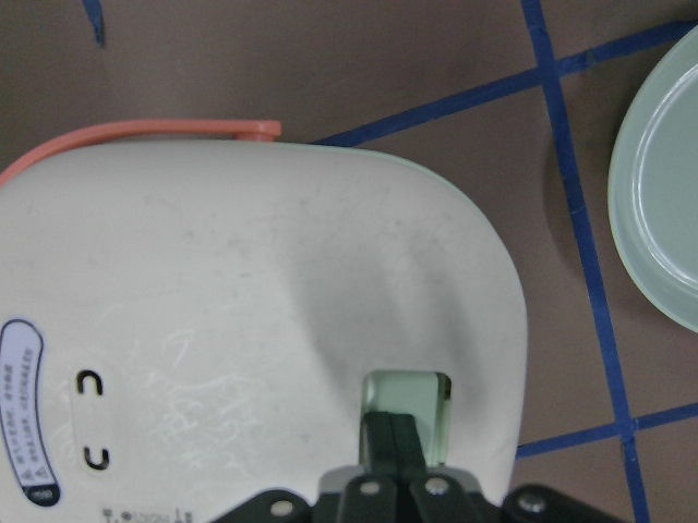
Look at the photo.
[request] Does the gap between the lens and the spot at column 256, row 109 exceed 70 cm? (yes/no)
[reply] No
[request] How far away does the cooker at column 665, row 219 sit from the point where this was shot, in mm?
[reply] Approximately 300 mm
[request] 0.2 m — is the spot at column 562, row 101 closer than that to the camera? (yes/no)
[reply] No
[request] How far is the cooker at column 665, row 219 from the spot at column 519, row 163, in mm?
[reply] Approximately 92 mm
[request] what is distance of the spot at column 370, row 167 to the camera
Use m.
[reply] Approximately 0.163 m
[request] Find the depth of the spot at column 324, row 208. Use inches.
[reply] Approximately 6.2 in
